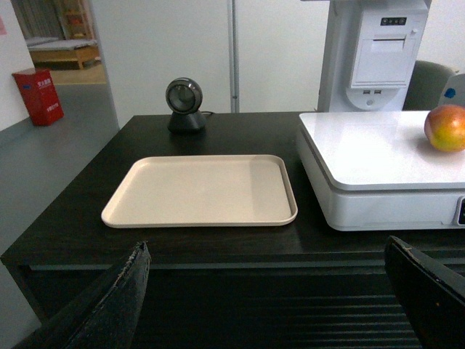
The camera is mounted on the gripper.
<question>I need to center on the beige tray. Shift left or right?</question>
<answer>left</answer>
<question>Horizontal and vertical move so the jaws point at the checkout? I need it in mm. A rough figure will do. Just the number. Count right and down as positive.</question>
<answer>-35, 210</answer>
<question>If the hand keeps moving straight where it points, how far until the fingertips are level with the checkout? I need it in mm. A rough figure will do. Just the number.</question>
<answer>215</answer>
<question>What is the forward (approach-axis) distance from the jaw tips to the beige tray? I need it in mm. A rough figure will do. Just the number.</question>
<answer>361</answer>
